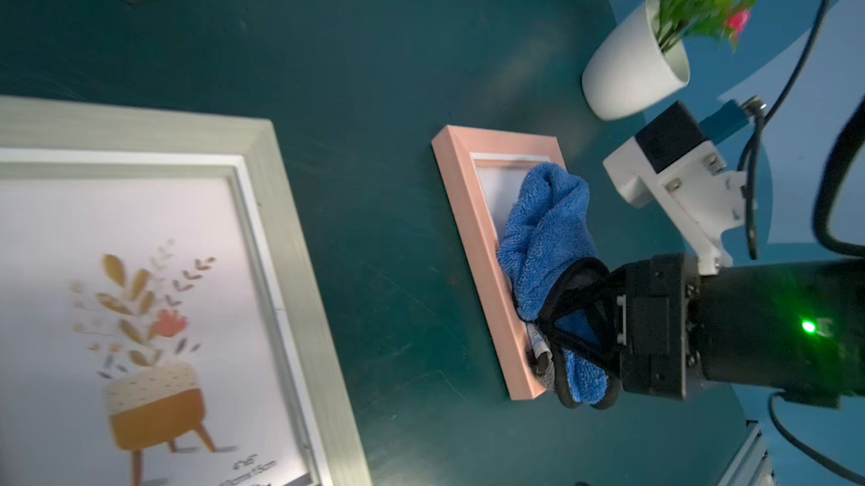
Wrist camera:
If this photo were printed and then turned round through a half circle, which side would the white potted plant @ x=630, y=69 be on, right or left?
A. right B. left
B
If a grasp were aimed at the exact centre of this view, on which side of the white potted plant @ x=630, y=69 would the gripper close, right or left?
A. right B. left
B
